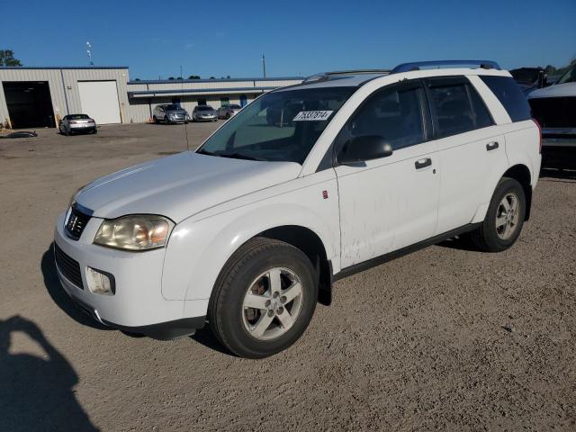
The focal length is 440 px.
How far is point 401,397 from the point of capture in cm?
255

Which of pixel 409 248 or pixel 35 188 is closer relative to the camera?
pixel 409 248

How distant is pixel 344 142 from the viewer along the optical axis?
127 inches

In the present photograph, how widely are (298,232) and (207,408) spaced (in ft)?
4.10

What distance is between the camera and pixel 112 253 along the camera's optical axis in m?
2.59

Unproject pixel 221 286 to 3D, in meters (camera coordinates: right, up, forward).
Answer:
(-0.40, -0.43, 2.68)

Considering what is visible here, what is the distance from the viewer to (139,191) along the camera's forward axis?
2979mm

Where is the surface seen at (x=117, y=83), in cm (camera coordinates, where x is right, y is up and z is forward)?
(-1694, 1319, 4416)

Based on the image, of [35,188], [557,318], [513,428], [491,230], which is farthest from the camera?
[35,188]

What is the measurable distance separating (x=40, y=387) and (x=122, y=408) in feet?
1.99

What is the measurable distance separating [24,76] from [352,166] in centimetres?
4528

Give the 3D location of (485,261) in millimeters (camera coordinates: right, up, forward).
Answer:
(1992, -458, 4480)

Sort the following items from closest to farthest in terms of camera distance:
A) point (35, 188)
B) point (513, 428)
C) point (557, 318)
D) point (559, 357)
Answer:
point (513, 428)
point (559, 357)
point (557, 318)
point (35, 188)

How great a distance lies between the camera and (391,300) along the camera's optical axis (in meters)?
3.77

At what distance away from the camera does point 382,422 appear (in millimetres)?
2369

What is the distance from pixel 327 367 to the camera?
2873mm

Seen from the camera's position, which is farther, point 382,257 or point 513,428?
point 382,257

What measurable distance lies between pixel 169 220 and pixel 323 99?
1703 millimetres

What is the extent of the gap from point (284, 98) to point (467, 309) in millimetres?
2376

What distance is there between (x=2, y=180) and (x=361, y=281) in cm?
1049

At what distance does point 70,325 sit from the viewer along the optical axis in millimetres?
3520

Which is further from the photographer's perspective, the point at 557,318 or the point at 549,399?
the point at 557,318

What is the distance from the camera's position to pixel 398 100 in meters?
3.66
